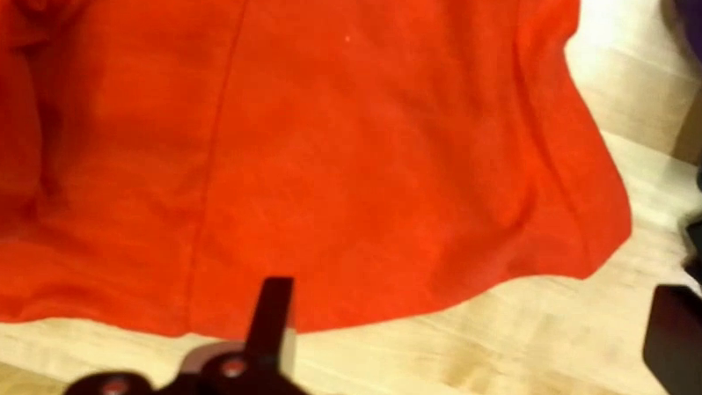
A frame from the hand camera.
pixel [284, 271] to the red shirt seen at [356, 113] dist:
7 centimetres.
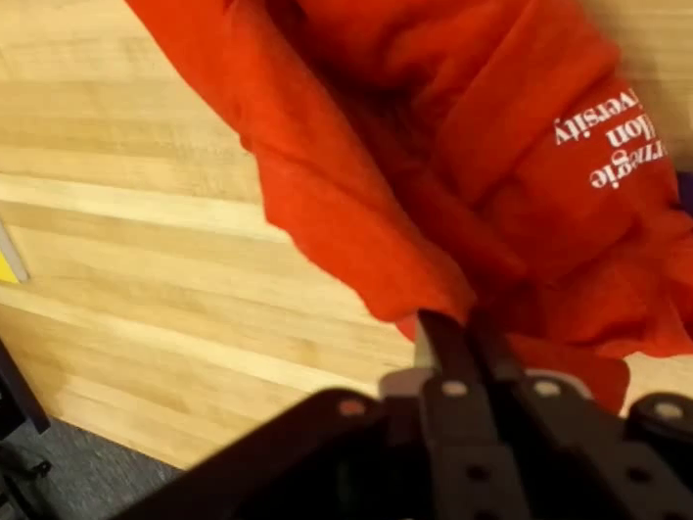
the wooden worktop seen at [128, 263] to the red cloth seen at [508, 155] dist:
37 centimetres.
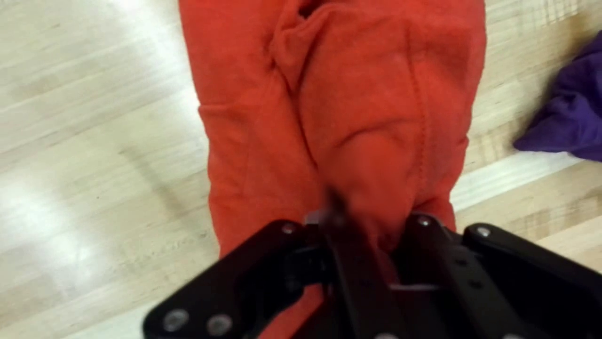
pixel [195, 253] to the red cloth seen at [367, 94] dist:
18 centimetres.
